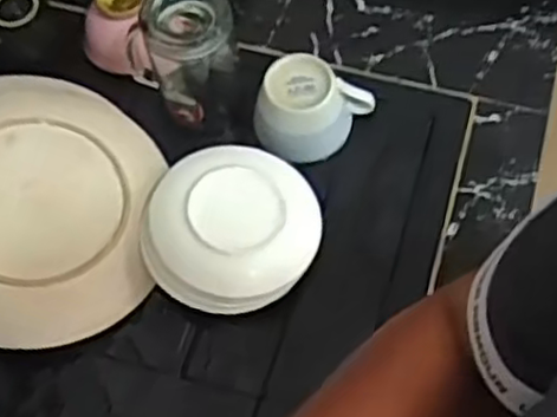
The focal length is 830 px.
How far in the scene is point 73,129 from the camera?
72.3 cm

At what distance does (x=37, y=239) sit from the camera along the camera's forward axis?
671 mm

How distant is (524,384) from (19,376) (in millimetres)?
439

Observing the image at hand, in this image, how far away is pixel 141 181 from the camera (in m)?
0.710

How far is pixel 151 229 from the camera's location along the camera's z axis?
0.689m

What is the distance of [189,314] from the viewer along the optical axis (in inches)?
26.96

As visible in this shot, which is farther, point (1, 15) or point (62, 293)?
point (1, 15)

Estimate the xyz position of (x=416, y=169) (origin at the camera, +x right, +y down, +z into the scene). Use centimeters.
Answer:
(12.5, -3.5, 74.5)

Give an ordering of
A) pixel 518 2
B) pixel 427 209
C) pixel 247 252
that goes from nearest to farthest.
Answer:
pixel 247 252 → pixel 427 209 → pixel 518 2

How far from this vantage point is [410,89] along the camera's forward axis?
77.9cm

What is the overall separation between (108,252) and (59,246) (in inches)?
1.48

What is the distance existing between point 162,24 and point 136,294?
223mm

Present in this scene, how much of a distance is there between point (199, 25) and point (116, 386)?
0.303 metres

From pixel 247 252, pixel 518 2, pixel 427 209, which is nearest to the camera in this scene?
pixel 247 252

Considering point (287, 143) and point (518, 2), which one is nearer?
point (287, 143)

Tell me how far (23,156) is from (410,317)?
38.1 centimetres

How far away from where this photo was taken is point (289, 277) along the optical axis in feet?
2.173

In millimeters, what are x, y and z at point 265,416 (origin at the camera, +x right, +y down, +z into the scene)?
(-10, 160, 653)

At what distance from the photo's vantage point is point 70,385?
671 mm

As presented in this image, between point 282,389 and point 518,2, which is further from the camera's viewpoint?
point 518,2

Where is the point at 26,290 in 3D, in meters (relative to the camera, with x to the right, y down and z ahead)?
(-0.196, 0.063, 0.667)

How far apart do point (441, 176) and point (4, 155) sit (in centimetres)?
37.2

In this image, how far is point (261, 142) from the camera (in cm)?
74.1
